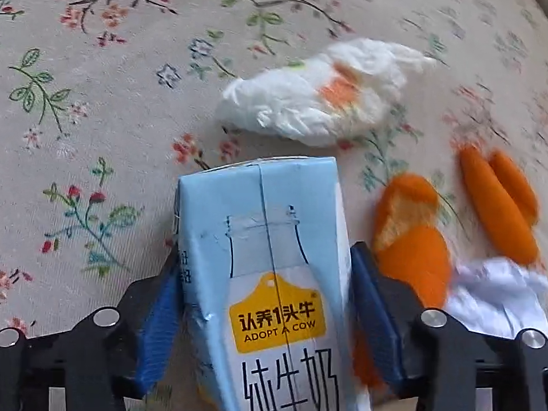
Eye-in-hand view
What's the crumpled white tissue near (x=319, y=93)'s width? Reply in plain English.
Something like 3.5 cm.
how far away is the crumpled white tissue near (x=319, y=93) from the pale blue milk carton near (x=273, y=248)
Reply in plain English.
My estimate is 5.8 cm.
Depth estimate for the pale blue milk carton near (x=273, y=248), please. Reply in plain English.
Close to 9.8 cm.
the depth at the crumpled white tissue near (x=319, y=93)? Reply in plain English.
That's 12.4 cm.
